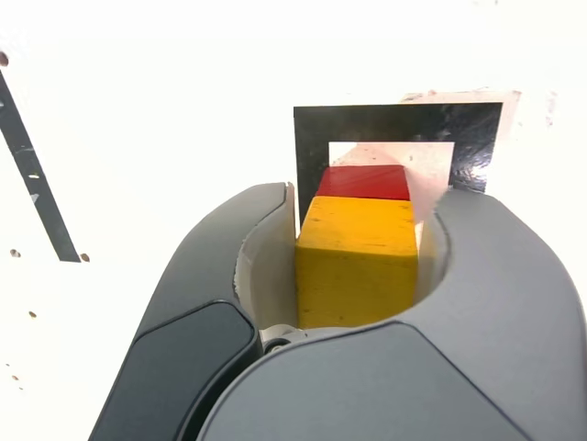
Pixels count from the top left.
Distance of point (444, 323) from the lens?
61 millimeters.
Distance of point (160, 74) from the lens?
189 millimeters.
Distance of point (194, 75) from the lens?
186 millimeters.
